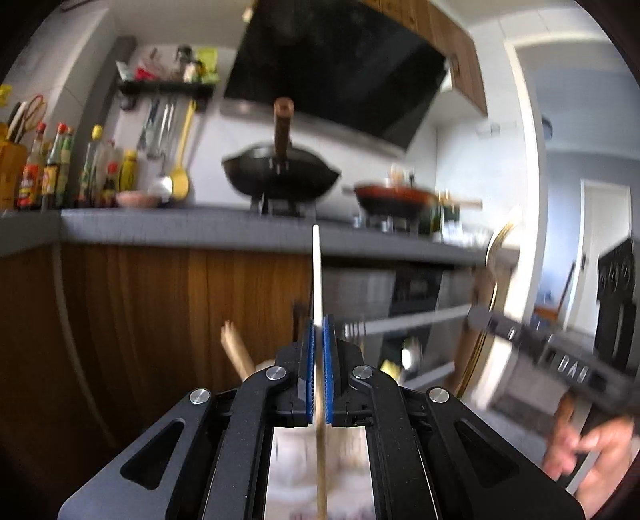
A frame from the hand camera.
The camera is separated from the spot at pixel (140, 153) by 63 cm.
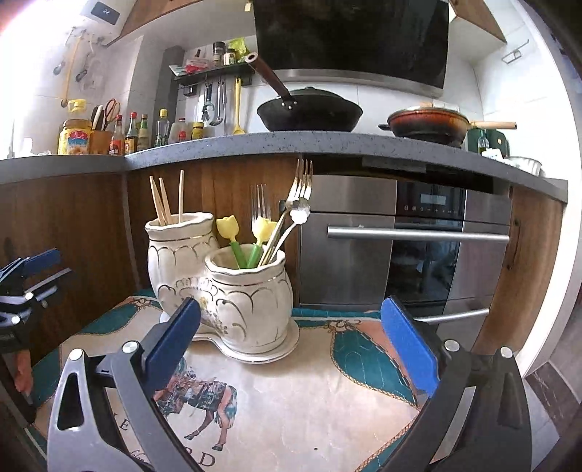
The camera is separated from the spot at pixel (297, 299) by 50 cm.
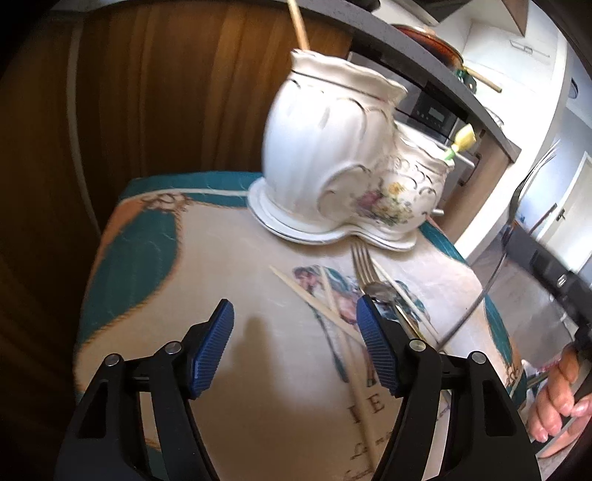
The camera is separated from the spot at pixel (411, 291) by 20 cm.
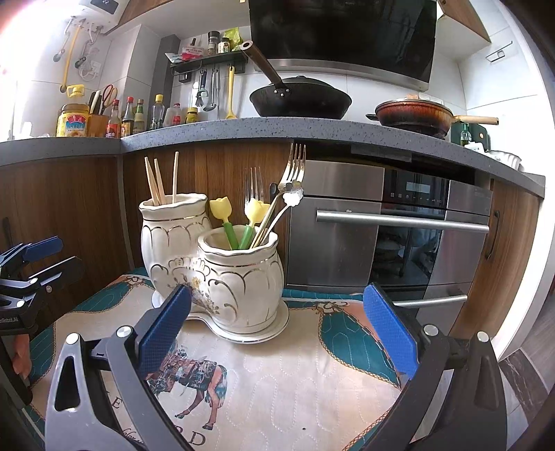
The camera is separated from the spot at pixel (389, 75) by 72 cm.
